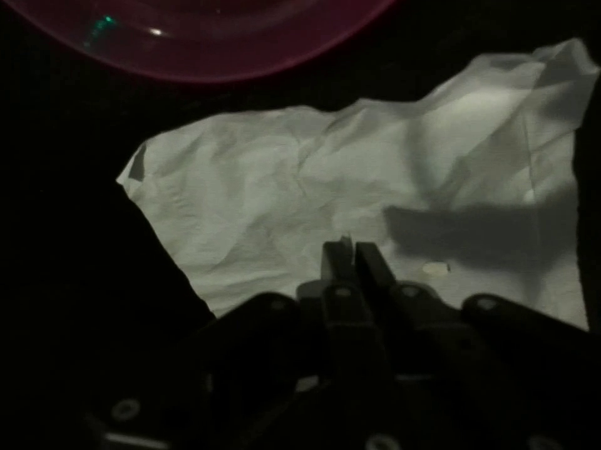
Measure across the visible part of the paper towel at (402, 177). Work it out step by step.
Actual size ≈ 20.5 cm
Opposite edges: (124, 169), (576, 182)
Size in pixels = √((576 - 124)² + (182 - 169)²) = 452 px
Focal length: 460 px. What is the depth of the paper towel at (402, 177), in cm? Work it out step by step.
Depth = focal length × actual size / size in pixels = 460 × 20.5 / 452 = 20.9 cm
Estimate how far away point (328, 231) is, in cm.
23.2
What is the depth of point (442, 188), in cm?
20.4
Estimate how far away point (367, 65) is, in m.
0.183
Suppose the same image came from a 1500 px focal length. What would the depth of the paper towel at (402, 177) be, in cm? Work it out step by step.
Depth = focal length × actual size / size in pixels = 1500 × 20.5 / 452 = 68.0 cm
